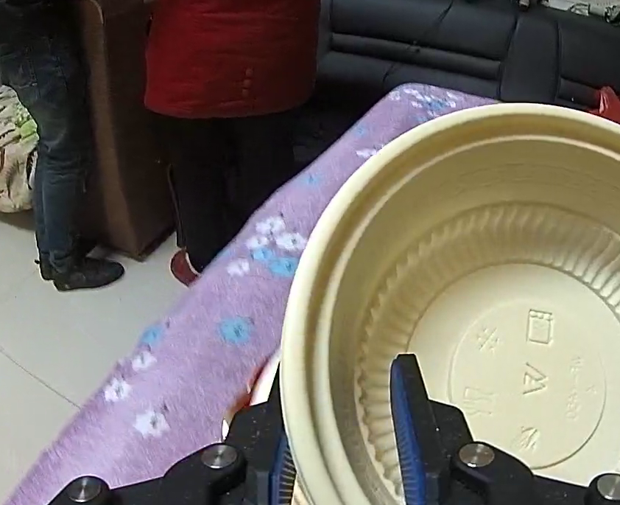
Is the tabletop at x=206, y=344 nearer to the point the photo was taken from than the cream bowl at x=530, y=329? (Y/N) N
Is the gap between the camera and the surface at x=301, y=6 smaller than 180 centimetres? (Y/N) Y
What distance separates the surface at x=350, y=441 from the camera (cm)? Close to 9.6 centimetres.
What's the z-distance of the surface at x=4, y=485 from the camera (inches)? About 34.6 inches.
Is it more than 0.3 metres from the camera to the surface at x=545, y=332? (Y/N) N
